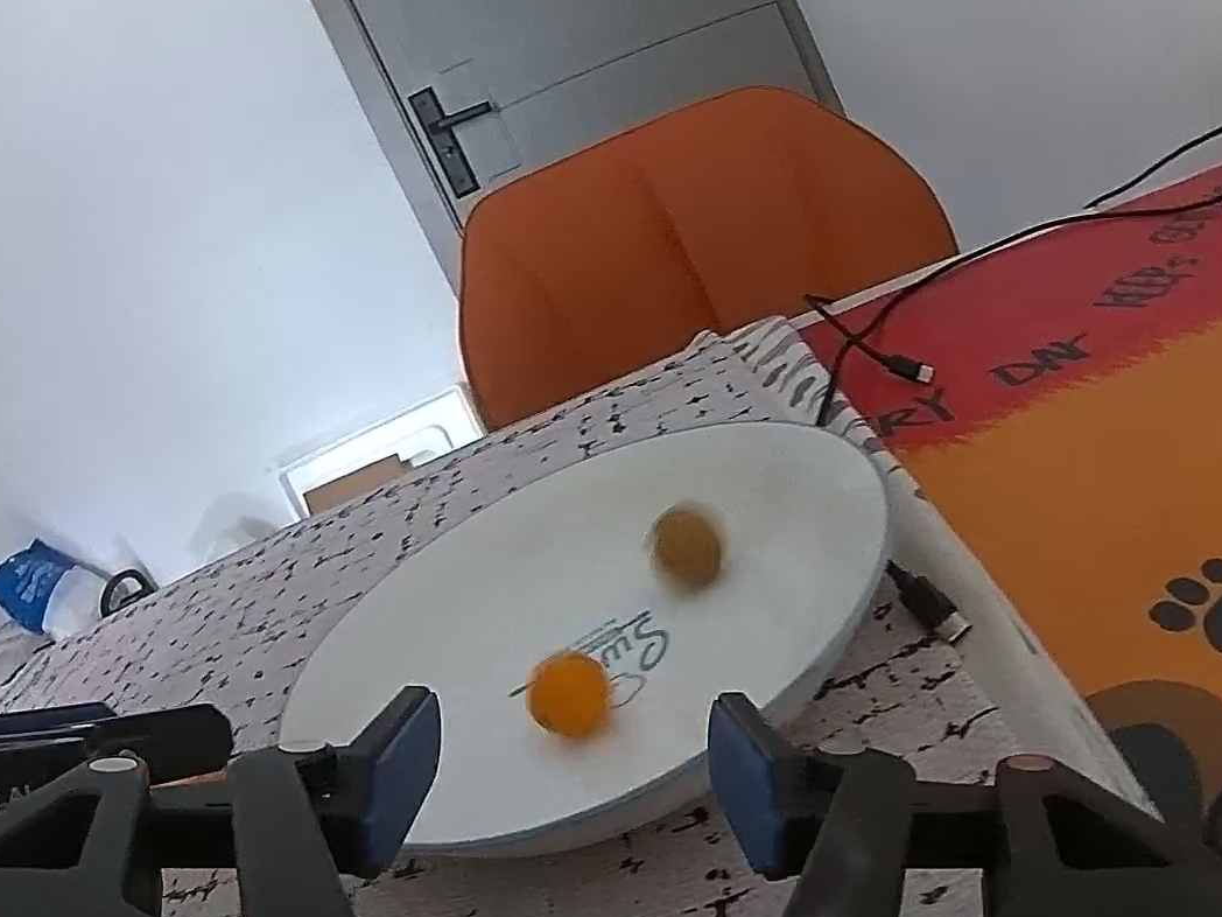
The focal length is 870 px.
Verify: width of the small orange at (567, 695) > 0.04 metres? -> No.
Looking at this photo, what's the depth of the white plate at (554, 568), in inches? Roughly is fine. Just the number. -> 13
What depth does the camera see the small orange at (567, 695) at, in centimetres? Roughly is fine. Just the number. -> 25
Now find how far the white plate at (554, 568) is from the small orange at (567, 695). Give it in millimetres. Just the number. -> 93
